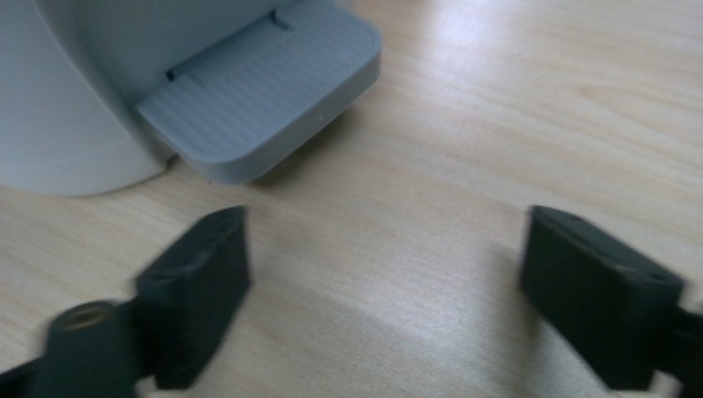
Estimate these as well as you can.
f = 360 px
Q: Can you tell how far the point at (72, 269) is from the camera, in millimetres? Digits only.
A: 112
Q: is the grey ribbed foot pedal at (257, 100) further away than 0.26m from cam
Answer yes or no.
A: no
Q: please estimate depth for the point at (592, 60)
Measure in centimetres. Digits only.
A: 15.4
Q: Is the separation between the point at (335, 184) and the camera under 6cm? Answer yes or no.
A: no
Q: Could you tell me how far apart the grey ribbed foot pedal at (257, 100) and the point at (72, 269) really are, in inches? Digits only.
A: 3.1
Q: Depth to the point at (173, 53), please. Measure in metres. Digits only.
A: 0.104
